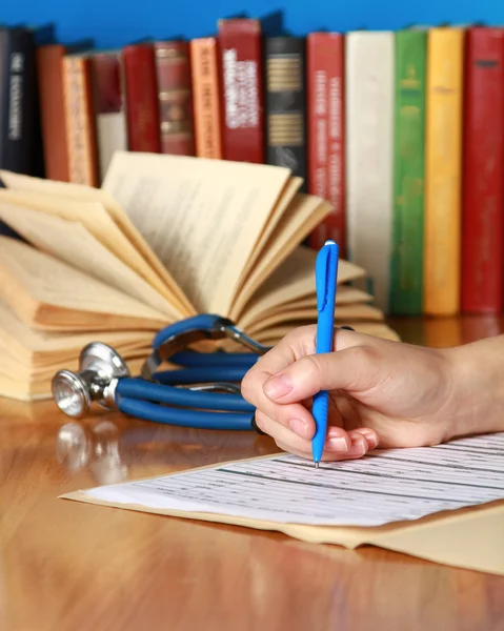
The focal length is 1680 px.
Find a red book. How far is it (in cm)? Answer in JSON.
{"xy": [325, 131], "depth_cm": 133.8}
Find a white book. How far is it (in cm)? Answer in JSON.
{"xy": [370, 155], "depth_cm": 133.9}
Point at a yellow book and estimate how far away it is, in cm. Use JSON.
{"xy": [443, 170], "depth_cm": 133.5}
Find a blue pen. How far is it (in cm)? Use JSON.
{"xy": [324, 336], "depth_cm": 91.2}
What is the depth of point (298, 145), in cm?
134.5
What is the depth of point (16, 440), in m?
0.987
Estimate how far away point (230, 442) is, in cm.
97.1
